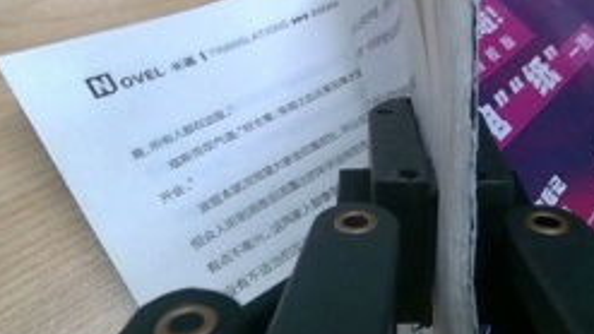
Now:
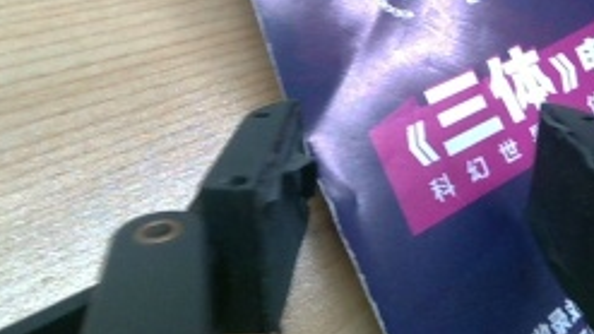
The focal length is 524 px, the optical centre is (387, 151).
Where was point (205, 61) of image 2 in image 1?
[44, 211]
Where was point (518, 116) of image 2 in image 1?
hidden
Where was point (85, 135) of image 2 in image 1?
out of view
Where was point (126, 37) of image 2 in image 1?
out of view
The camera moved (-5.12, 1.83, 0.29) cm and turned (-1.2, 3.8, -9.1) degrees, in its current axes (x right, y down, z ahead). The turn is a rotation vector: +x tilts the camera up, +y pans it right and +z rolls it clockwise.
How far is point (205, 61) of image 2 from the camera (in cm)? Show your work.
Match in image 1: (44, 211)
Lens distortion: small
With the camera's turn undone = (44, 211) rotated by (1.2, -3.8, 9.1) degrees = (-12, 142)
Shift in x = -12 - 205 = -217 px
Pixels from centre = -12 - 387 = -399 px
Depth = (focal length · move right - pixels from centre · move ahead) / shift = (524 · (-5.12) - (-399) · 0.29) / (-217) = (-2682.88 - (-115.71)) / (-217) = -2567.17 / (-217) = 11.8 cm
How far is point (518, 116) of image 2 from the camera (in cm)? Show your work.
Match in image 1: hidden, so can't triangulate
Depth ≈ 11.0 cm
